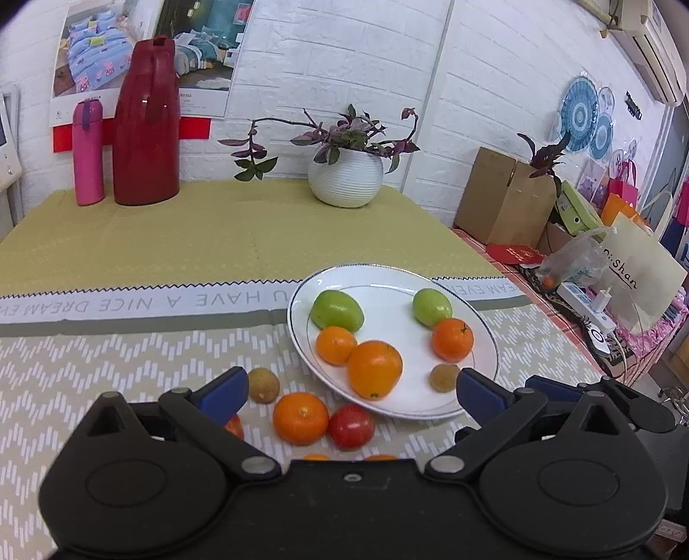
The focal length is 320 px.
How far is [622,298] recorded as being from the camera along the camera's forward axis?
2.210 feet

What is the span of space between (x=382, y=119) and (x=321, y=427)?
26.81 inches

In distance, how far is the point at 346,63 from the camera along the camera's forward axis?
0.55 meters

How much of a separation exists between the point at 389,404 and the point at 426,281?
0.550 feet

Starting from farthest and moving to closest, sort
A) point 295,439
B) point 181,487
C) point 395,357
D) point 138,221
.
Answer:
point 138,221 > point 395,357 > point 295,439 > point 181,487

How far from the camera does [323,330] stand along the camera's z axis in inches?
10.38

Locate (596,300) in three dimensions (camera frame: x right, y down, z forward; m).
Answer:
(0.596, 0.014, 0.622)

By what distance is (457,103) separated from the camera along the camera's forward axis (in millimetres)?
684

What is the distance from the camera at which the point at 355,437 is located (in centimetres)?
19.9

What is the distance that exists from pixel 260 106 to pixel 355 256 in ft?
1.29

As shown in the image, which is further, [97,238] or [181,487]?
[97,238]

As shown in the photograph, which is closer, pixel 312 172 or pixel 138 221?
pixel 138 221

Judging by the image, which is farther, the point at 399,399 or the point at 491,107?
the point at 491,107

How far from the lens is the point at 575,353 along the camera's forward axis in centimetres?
36.4

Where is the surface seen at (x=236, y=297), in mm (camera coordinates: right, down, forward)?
(-121, 3, 316)

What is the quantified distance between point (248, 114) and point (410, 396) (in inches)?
23.52

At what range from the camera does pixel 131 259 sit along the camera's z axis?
0.33 m

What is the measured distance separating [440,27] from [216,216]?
66.3cm

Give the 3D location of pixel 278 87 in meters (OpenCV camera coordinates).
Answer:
(-0.151, -0.419, 0.536)

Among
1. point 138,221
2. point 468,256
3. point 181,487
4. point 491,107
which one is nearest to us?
point 181,487

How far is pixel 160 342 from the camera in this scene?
9.63 inches

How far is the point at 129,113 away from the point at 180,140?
158mm

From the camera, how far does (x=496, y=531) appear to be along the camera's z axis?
3.9 centimetres
